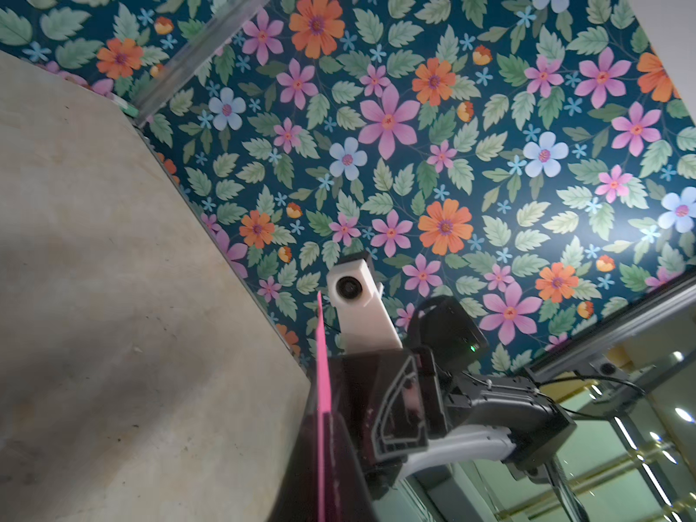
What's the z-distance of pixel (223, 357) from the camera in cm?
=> 45.2 centimeters
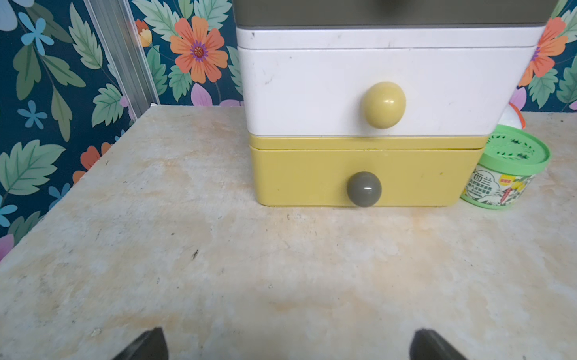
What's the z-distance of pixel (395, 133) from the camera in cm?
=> 20.9 centimeters
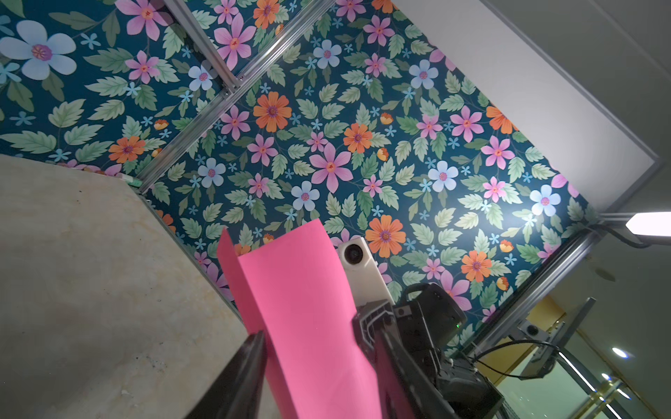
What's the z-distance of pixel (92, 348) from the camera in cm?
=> 31.5 centimeters
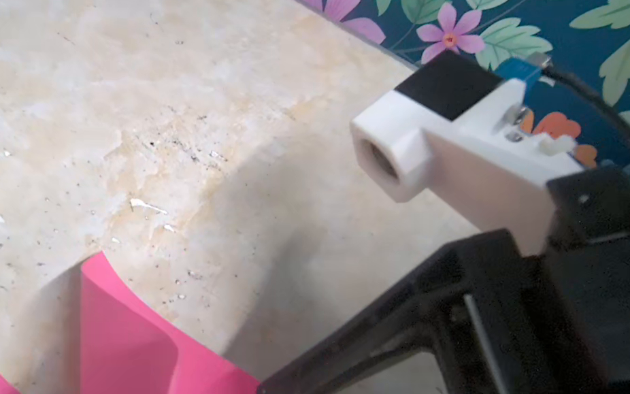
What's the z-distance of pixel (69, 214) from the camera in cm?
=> 20.5 centimeters
